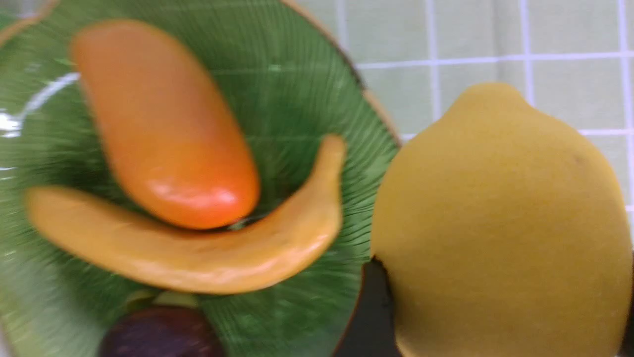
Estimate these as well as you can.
Of the two, pixel (x=361, y=254) and the lemon at (x=500, y=223), the farther is pixel (x=361, y=254).
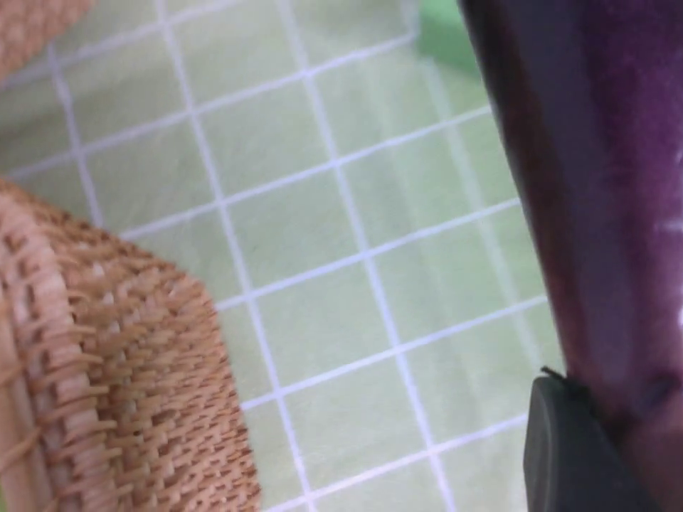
Of the two, pixel (x=194, y=286) and the dark purple eggplant at (x=627, y=200), the farther is pixel (x=194, y=286).
